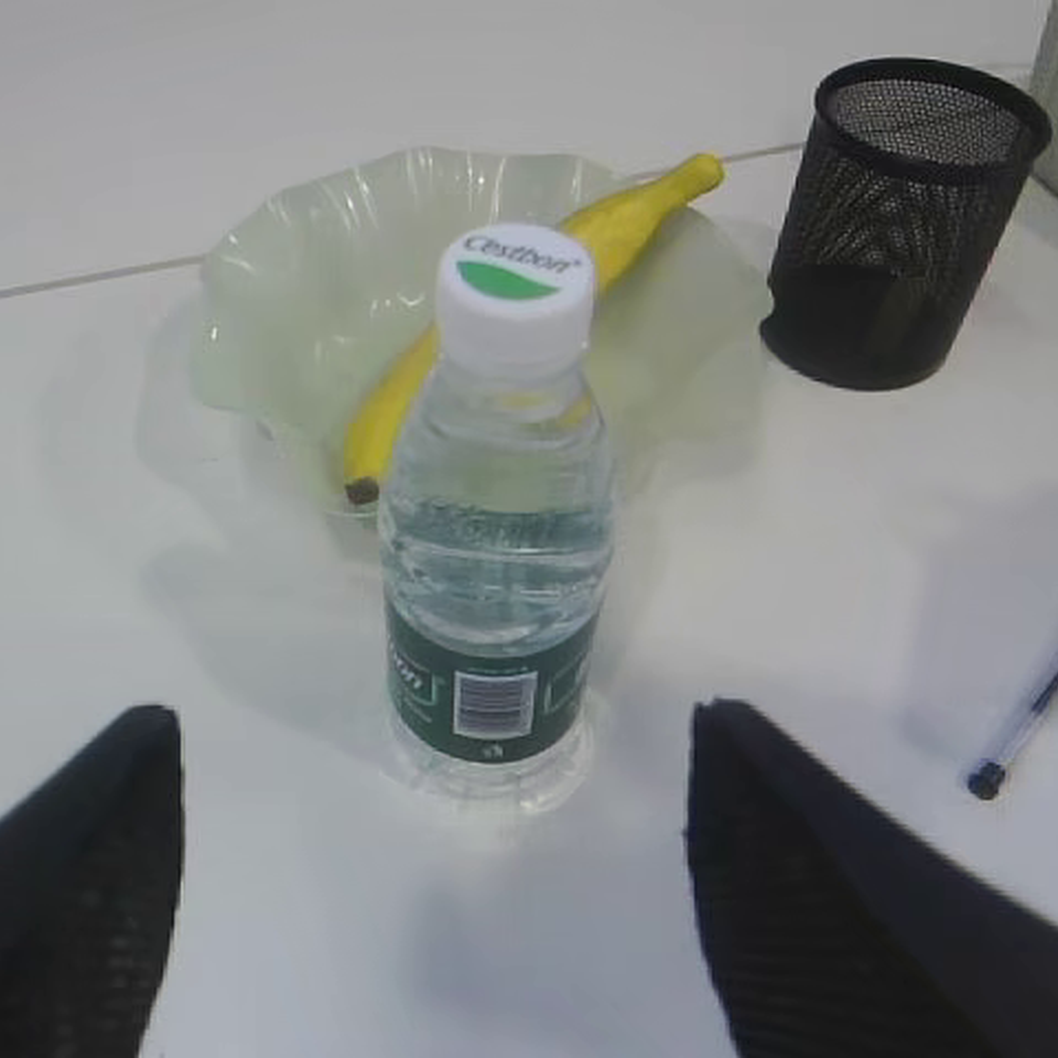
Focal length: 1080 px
> Measure the width of the bottle from the image. Answer in cm.
5.5
> Between the bottle and the banana, which is at greater depth?
banana
